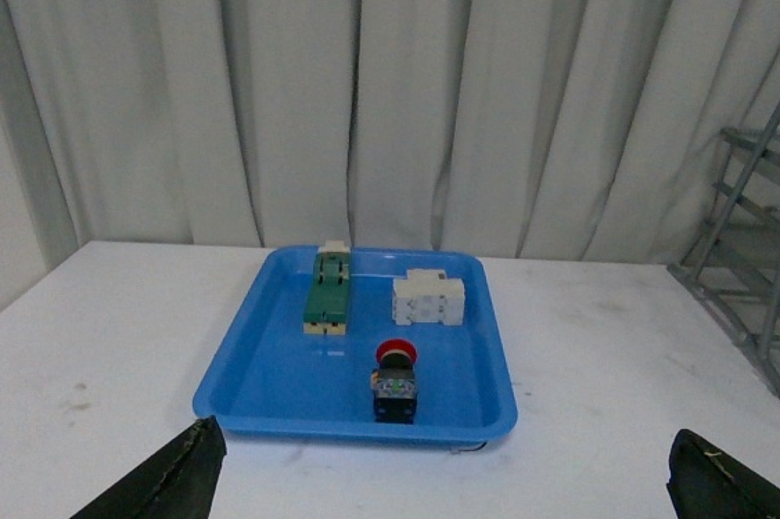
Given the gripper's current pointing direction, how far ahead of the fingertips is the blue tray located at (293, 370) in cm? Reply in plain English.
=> Along the gripper's pointing direction, the blue tray lies ahead of the fingertips by 34.9 cm.
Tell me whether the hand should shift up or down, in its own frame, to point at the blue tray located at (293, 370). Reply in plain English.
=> For pointing at the blue tray located at (293, 370), the required vertical shift in the end effector's frame is down.
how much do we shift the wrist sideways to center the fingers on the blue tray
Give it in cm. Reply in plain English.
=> With respect to the gripper tips, the lateral displacement of the blue tray is 9.8 cm left.
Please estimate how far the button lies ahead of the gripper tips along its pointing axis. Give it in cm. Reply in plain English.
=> The approach depth from the fingertips to the button is about 29.6 cm.
